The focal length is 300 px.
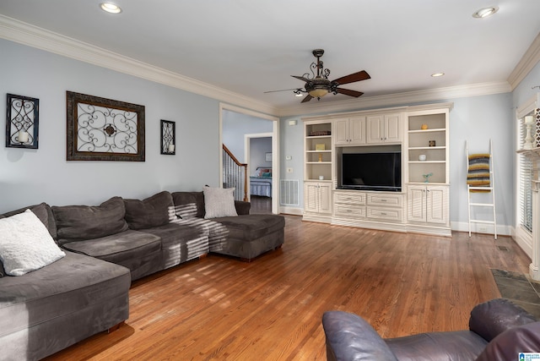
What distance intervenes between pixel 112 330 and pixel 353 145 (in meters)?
5.35

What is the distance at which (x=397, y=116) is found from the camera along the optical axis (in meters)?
5.79

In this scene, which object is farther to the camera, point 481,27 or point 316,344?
point 481,27

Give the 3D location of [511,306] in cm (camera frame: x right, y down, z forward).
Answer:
(110, 57, 138)

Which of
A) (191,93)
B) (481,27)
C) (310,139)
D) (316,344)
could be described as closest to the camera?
(316,344)

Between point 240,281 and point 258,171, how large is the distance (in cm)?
920

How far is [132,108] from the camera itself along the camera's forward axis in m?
4.12

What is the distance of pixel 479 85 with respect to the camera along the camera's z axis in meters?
5.28

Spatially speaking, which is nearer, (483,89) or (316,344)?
(316,344)

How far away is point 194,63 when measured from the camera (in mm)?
4211

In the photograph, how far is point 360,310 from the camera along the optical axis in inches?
104

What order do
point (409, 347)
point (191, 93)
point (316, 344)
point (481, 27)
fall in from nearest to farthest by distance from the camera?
1. point (409, 347)
2. point (316, 344)
3. point (481, 27)
4. point (191, 93)

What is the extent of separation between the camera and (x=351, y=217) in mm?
6266

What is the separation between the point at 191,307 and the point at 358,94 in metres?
3.38

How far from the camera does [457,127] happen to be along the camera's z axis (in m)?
5.54

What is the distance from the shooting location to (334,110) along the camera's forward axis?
22.4 ft

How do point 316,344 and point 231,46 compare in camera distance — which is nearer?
point 316,344

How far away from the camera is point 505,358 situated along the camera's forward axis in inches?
27.9

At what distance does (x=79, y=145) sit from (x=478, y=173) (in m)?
6.10

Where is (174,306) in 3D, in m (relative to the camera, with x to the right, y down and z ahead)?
(-0.86, 1.12, 2.71)

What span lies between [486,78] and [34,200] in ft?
21.5

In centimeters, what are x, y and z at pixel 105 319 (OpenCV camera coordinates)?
(-121, 102, 222)

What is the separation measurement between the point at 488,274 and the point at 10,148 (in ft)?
17.4
